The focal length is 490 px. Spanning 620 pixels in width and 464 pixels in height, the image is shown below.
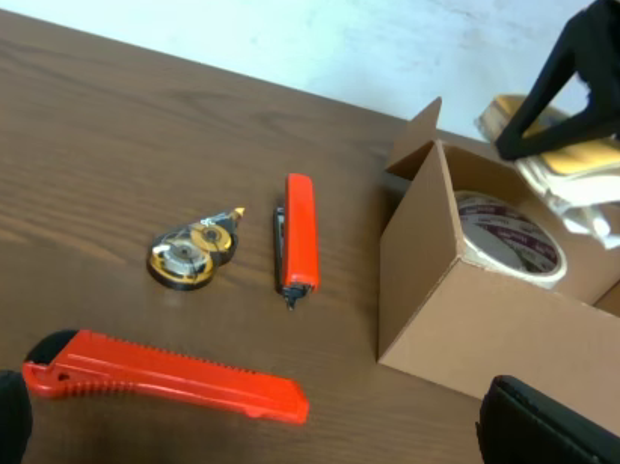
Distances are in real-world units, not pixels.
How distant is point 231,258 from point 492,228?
0.597 feet

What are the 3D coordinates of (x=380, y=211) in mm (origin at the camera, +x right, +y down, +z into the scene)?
(63, -19, 460)

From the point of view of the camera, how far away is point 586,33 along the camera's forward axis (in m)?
0.254

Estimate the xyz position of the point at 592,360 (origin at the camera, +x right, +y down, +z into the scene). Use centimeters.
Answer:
(15.1, 7.0, 28.2)

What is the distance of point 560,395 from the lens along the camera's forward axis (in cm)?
30.8

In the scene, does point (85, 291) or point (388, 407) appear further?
point (388, 407)

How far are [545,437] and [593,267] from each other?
39.2cm

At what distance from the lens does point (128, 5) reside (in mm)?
526

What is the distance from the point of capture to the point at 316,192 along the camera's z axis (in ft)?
1.466

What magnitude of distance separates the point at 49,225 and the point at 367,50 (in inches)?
16.67

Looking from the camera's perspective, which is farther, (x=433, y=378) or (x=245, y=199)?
(x=245, y=199)

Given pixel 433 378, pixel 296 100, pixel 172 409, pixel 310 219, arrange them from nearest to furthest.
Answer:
pixel 172 409 → pixel 433 378 → pixel 310 219 → pixel 296 100

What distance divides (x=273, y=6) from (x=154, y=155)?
0.252m

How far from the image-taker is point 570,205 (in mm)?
305

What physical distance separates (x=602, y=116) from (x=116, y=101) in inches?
15.15

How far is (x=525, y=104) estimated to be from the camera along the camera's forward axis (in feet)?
0.967

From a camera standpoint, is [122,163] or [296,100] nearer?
[122,163]

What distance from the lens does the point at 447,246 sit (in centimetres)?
27.6

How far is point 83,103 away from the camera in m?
0.427

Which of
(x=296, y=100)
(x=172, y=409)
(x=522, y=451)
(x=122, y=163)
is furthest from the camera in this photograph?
(x=296, y=100)

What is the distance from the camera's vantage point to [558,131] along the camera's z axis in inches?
10.58

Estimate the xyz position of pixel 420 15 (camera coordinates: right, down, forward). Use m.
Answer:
(0.122, -0.245, 0.567)

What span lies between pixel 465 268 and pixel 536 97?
0.106 meters
